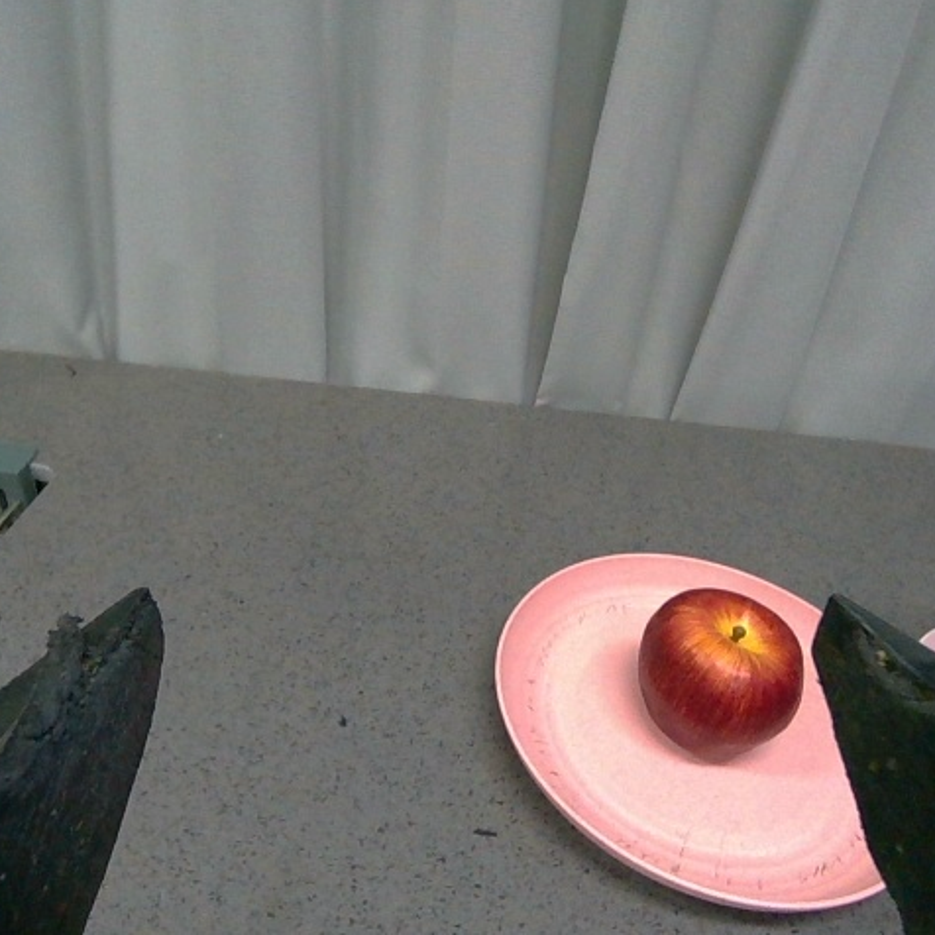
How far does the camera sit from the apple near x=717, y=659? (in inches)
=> I'd say 15.0 in.
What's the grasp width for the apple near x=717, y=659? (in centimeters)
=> 7.8 cm or so.
